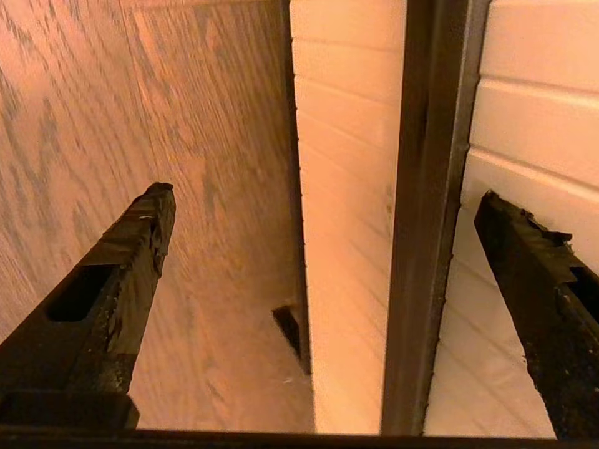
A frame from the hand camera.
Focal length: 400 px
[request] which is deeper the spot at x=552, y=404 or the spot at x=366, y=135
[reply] the spot at x=366, y=135
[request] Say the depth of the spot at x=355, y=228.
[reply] 22.8 centimeters
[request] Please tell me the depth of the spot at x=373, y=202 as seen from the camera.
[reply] 20.1 centimeters
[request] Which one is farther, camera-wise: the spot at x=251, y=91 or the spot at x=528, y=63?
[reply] the spot at x=251, y=91
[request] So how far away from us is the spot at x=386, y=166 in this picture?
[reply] 18.3 centimeters
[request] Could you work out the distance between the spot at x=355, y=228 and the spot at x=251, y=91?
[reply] 20.4 centimeters
